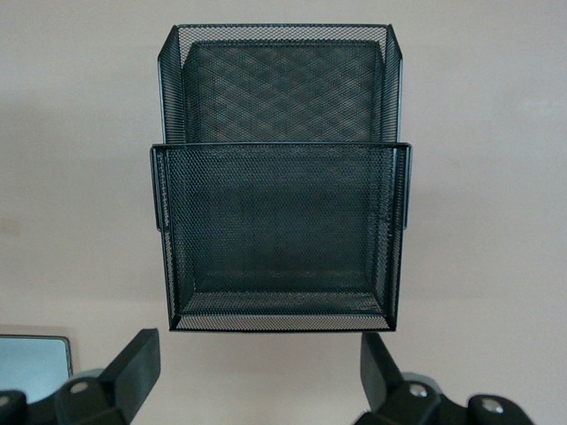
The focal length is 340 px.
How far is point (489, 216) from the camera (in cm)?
49.9
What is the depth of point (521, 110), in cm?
46.9
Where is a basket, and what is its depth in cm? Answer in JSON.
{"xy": [280, 166], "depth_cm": 48.2}
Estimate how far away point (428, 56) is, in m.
0.455
